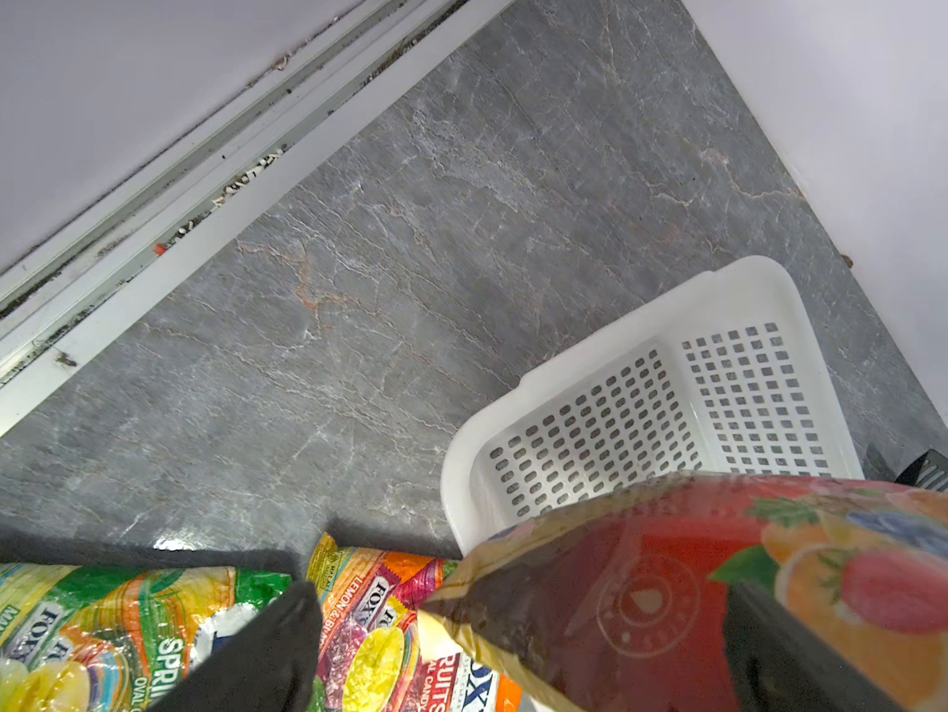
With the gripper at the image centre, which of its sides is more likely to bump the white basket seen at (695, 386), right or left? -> right
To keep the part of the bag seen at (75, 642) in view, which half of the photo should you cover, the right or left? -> right
